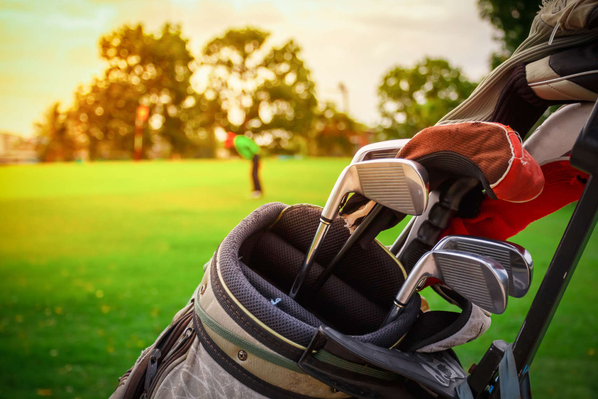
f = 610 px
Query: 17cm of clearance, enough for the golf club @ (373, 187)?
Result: Yes
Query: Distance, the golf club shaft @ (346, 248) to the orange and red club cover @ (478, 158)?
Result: 18.4cm
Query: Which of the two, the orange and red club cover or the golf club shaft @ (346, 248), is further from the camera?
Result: The golf club shaft
